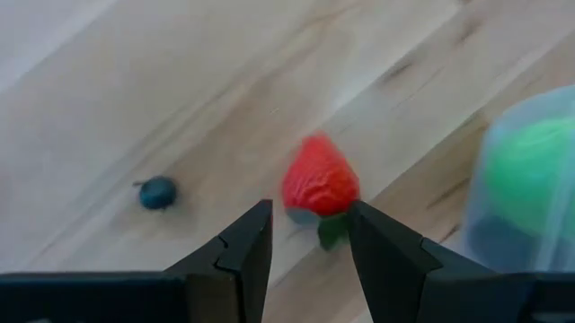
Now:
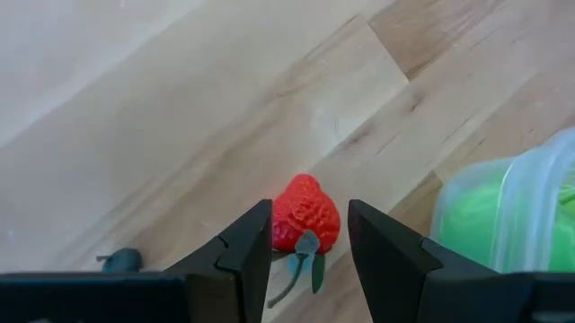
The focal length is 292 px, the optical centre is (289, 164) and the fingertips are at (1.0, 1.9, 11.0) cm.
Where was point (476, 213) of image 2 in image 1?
[536, 144]
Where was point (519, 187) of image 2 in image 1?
out of view
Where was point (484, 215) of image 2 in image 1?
[546, 147]
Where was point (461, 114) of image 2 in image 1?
[520, 46]
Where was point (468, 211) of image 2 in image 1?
[525, 144]
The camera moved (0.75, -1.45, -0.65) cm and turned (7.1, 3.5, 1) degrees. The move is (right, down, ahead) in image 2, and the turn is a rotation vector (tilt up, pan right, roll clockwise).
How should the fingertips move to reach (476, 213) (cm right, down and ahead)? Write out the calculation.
Same point in image 1: (536, 144)
Lens distortion: small
Without the rotation = (536, 144) rotated by (-7.1, -3.5, -1) degrees = (506, 176)
Parallax in y = 176 - 213 = -37 px
Pixels from centre = 176 - 164 = 12 px
Depth = (focal length × move down - pixels from centre × move ahead) / parallax = (292 × (-1.45) - 12 × (-0.65)) / (-37) = (-423.4 - (-7.8)) / (-37) = -415.6 / (-37) = 11.2 cm
Right of the camera = (x - centre x) × depth / focal length = (476 - 289) × 11.2 / 292 = 7.2 cm
Down from the camera = (y - centre y) × depth / focal length = (213 - 164) × 11.2 / 292 = 1.9 cm
Offset = (right, down, depth) - fingertips = (7.2, 1.9, 11.2) - (1.0, 1.9, 11.0) = (6.2, 0.0, 0.2) cm
Between the fingers? no
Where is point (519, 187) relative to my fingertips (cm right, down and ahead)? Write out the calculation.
Same point in image 1: out of view, so can't triangulate
Depth ≈ 9.1 cm
Right of the camera = (x - centre x) × depth / focal length = (519 - 289) × 9.1 / 292 = 7.2 cm
Down from the camera = (y - centre y) × depth / focal length = (187 - 164) × 9.1 / 292 = 0.7 cm
Offset = (right, down, depth) - fingertips = (7.2, 0.7, 9.1) - (1.0, 1.9, 11.0) = (6.2, -1.2, -1.9) cm
Between the fingers? no
